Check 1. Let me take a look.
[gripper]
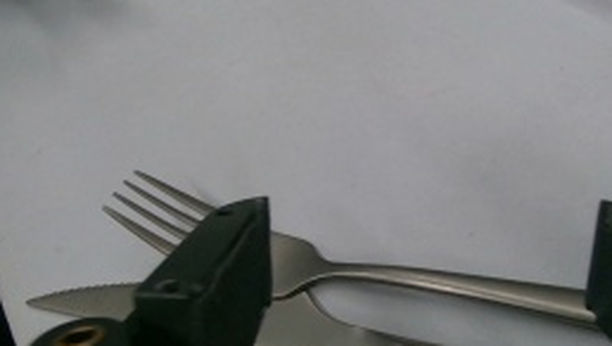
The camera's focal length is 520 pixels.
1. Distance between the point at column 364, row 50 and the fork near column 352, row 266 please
About 9.9 cm.
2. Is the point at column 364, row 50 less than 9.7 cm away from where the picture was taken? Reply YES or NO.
NO.
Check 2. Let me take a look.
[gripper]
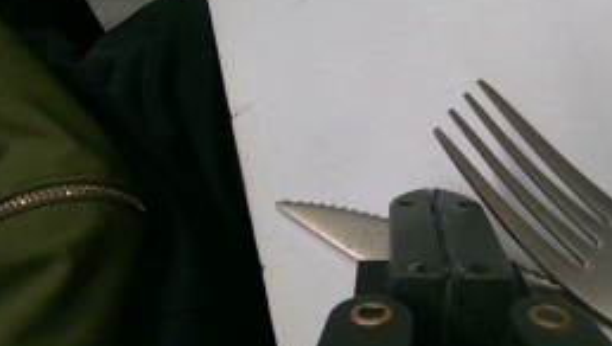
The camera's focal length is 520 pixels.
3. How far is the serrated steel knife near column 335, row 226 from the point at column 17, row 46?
About 18.7 cm.
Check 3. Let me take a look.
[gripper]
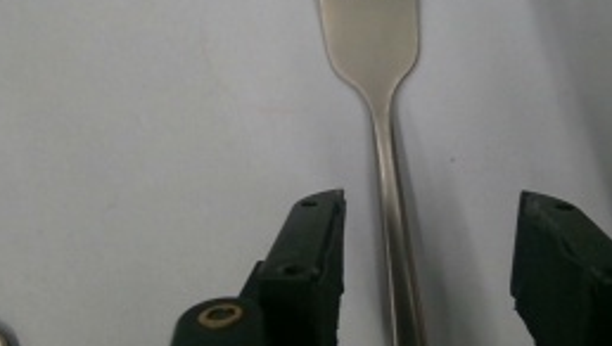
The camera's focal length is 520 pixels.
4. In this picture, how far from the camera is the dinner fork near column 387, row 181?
About 12.7 cm.
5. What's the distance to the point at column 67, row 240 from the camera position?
About 13.6 cm.
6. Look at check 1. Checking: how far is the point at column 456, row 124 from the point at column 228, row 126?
About 8.8 cm.
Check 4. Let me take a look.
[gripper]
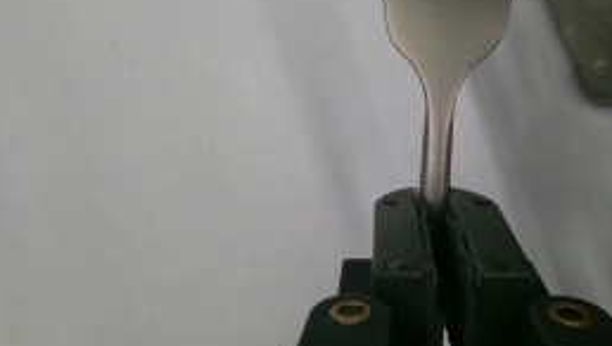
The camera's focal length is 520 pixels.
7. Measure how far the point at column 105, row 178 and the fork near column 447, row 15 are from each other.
About 11.6 cm.
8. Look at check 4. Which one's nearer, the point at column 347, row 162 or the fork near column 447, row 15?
The fork near column 447, row 15.
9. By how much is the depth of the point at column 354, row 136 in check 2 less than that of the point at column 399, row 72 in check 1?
5.9 cm.
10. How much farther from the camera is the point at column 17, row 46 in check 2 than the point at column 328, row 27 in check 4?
8.5 cm.
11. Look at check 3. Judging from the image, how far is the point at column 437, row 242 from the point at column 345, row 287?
About 2.6 cm.
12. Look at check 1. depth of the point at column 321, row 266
About 15.2 cm.
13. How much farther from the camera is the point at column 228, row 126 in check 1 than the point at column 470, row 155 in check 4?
6.2 cm.
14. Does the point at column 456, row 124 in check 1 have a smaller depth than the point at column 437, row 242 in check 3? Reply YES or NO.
NO.
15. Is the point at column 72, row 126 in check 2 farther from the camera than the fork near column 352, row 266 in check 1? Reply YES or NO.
YES.
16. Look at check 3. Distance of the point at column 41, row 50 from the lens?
About 13.8 cm.
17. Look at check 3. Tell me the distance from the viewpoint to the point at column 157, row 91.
About 13.4 cm.
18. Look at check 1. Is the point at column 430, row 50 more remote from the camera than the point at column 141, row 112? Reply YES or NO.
NO.
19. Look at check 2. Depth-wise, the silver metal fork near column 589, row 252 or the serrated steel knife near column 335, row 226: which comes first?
The silver metal fork.
